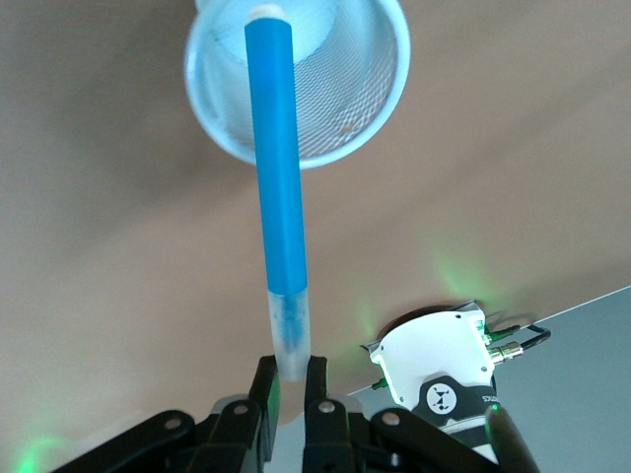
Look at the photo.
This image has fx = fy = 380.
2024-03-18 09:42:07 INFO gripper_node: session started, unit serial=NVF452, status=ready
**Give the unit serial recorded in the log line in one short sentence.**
The unit serial is NVF452.

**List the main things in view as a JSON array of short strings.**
["blue marker", "mesh cup", "black gripper fingers", "white and black device with cables", "brownish surface"]

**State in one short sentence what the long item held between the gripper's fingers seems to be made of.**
It seems to be made of plastic.

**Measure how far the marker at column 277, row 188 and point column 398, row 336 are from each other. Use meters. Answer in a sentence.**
My estimate is 0.471m.

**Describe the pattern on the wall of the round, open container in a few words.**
A fine mesh grid

